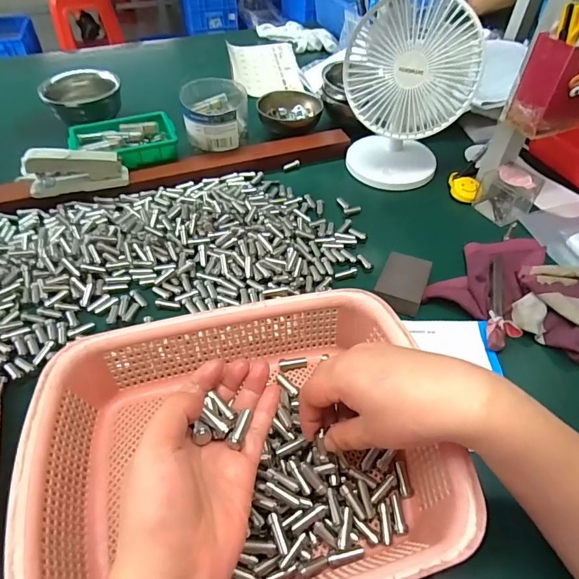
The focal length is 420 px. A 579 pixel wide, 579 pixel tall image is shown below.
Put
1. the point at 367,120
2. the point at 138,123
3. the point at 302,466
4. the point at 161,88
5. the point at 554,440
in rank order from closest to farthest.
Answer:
1. the point at 554,440
2. the point at 302,466
3. the point at 367,120
4. the point at 138,123
5. the point at 161,88

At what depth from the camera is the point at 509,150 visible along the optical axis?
0.54 metres

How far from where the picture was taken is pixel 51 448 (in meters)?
0.30

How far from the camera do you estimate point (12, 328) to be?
43.1 centimetres

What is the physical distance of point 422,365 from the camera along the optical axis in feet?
0.83

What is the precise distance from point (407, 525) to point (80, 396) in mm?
277

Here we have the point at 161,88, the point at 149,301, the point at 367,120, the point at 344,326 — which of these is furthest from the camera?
the point at 161,88

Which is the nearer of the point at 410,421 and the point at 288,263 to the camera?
the point at 410,421

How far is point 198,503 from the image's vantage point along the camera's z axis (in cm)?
21.4

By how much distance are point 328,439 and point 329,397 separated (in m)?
0.05

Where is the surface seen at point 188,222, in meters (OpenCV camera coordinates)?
(-0.126, -0.085, 0.525)

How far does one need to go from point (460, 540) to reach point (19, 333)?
1.418 feet

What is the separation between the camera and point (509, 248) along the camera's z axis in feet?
1.65

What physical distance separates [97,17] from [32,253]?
7.008ft

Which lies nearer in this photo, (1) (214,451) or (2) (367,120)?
(1) (214,451)

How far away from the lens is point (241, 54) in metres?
0.89

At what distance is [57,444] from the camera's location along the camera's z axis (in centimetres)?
30.5

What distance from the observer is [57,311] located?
0.45 metres

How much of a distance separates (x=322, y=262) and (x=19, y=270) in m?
0.35

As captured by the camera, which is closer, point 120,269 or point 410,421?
point 410,421

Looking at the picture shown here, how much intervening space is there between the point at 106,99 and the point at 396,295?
0.56 m

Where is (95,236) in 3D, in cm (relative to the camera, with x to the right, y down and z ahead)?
(-23.1, -6.3, 49.8)

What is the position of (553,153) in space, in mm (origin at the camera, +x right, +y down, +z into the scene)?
(388, -200, 614)
